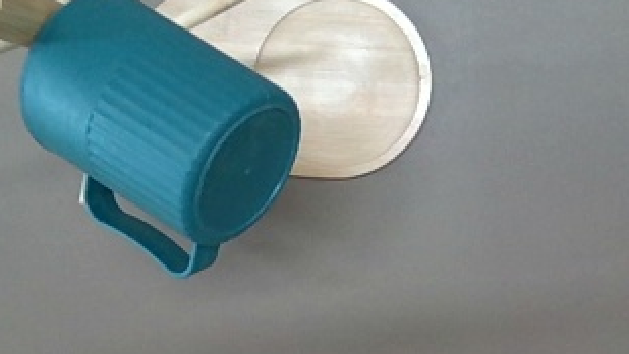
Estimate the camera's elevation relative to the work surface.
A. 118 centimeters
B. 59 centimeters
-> B.
